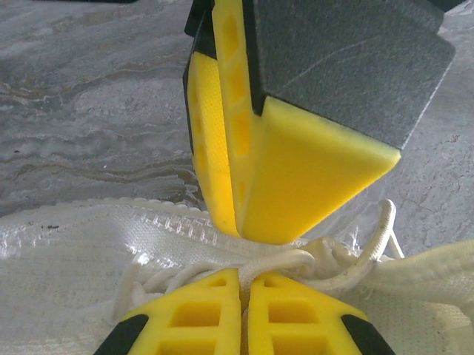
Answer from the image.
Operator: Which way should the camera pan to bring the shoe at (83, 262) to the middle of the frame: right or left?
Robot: Left
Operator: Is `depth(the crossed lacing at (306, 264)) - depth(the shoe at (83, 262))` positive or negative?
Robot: Negative
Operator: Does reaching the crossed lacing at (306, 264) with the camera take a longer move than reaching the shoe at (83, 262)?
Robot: No
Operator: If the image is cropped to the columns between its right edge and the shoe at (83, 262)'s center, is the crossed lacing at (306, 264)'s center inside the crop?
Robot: Yes
